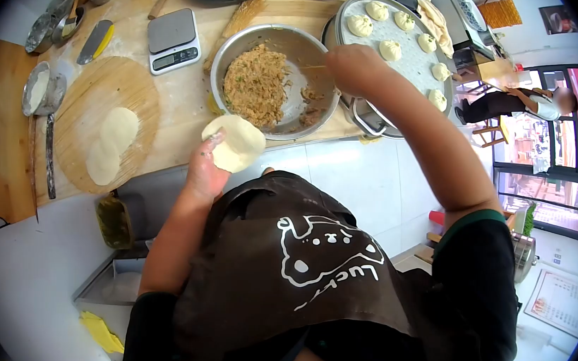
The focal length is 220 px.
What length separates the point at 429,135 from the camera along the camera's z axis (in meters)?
0.220

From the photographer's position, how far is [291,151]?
1371 mm

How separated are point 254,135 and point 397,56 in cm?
43.0

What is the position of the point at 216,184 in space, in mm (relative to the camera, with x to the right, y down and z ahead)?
(-130, 6, 374)

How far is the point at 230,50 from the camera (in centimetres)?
39.4

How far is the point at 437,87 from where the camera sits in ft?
1.797

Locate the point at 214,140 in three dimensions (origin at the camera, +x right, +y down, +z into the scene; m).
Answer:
(-0.127, -0.069, 0.354)

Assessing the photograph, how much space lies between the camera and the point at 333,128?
1.764 ft

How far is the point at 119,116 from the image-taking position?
1.271 ft

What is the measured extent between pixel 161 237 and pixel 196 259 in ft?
0.526

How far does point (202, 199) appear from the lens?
0.346 m

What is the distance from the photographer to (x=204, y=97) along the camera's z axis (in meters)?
0.460

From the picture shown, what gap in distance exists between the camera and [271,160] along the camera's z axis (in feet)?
4.430

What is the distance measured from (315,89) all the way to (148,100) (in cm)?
40.4

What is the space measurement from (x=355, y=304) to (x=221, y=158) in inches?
13.16

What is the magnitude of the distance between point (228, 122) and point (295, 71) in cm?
25.1

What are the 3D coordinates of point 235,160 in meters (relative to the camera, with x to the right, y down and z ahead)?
(-0.101, -0.038, 0.403)
